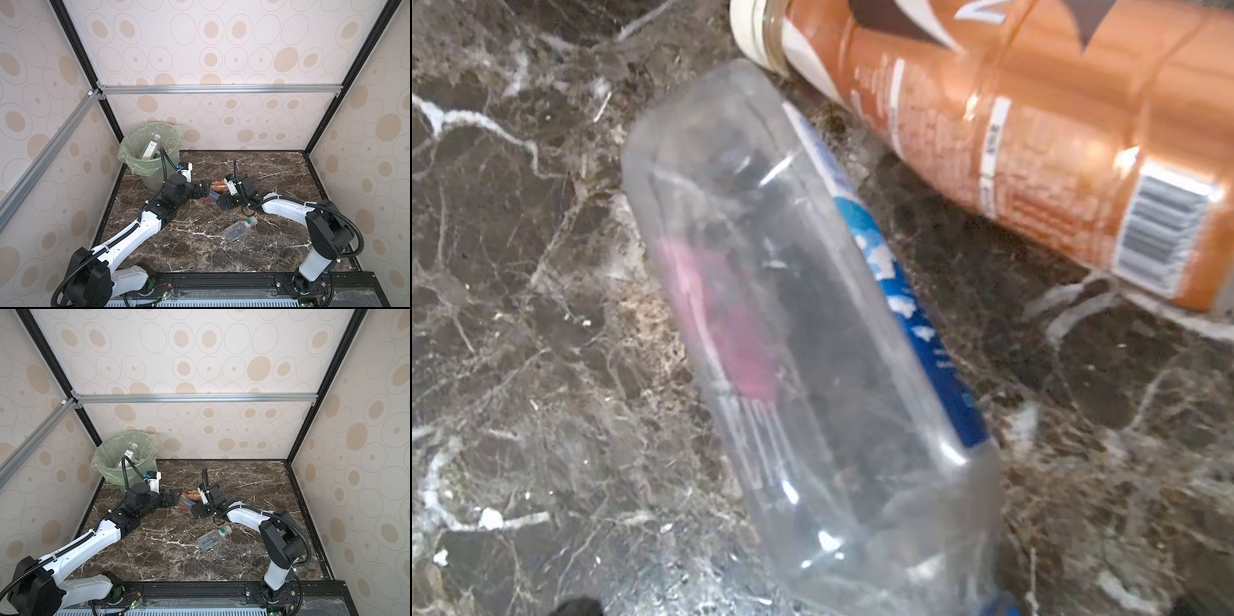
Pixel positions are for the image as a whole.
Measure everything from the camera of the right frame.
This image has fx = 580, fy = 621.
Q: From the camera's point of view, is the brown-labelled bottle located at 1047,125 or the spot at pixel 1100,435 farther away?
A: the spot at pixel 1100,435
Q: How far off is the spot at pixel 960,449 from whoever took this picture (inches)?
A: 4.6 inches
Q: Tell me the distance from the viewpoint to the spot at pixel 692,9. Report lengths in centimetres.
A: 23.0 centimetres
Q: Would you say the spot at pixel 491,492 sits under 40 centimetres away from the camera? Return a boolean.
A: true
